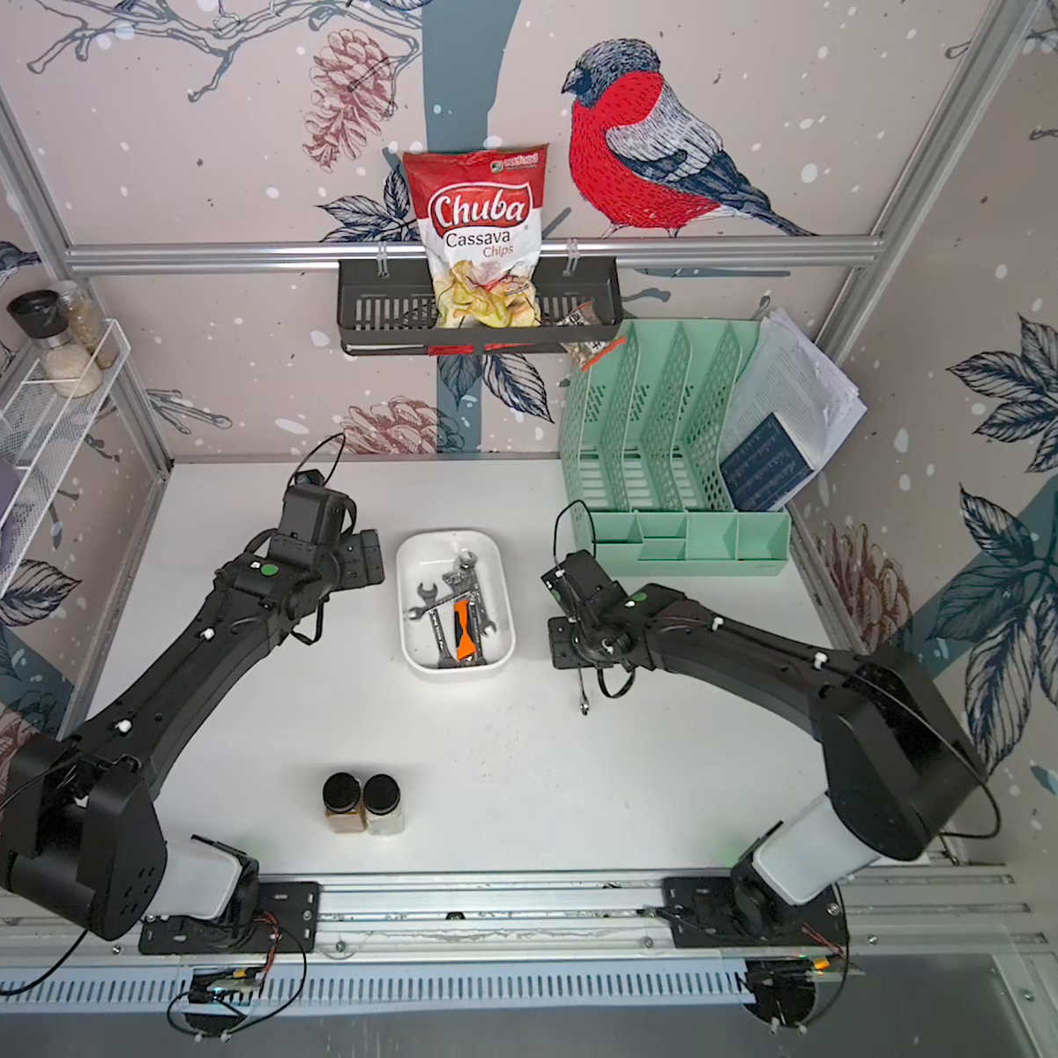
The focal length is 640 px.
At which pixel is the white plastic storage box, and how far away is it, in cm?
(456, 592), 102.5 cm
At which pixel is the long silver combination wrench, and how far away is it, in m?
(444, 662), 0.962 m
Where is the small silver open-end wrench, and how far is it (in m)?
(420, 612), 1.005 m
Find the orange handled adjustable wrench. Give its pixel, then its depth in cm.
(466, 646), 96.7 cm
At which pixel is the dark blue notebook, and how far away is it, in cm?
(769, 463), 104.0 cm
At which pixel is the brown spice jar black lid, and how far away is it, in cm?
(342, 793), 74.6 cm
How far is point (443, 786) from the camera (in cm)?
84.9
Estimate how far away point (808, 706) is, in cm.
48.7
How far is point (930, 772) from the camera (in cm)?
46.2
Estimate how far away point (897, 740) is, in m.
0.490
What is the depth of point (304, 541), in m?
0.638
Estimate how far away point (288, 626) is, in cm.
60.1
